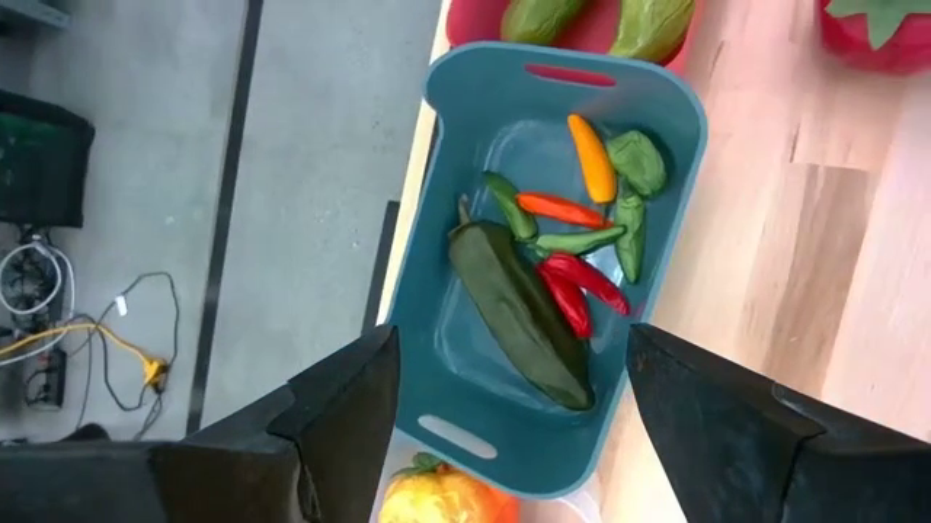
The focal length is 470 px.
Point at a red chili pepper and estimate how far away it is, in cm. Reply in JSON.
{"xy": [570, 268], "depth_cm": 27.2}
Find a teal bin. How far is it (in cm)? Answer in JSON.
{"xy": [505, 87], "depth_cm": 26.1}
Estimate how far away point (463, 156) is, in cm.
29.0
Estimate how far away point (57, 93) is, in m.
2.001
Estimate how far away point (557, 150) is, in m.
0.292
